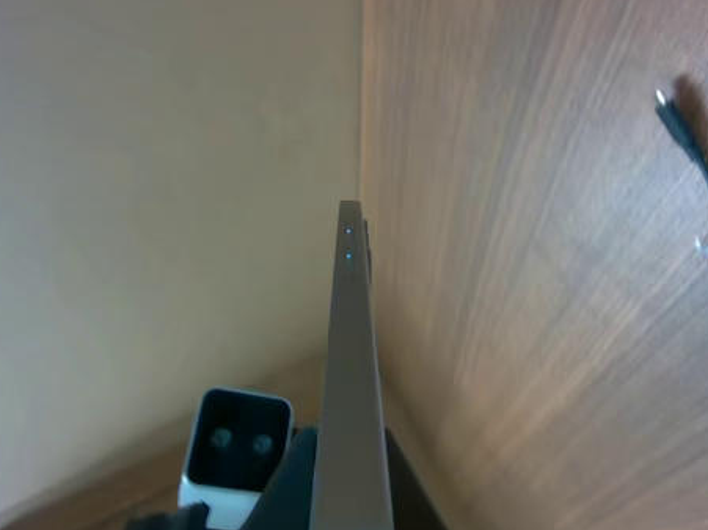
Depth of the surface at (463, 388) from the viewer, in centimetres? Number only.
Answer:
66.7
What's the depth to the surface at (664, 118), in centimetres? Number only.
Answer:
26.2
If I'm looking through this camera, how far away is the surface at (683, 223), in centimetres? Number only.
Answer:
28.5
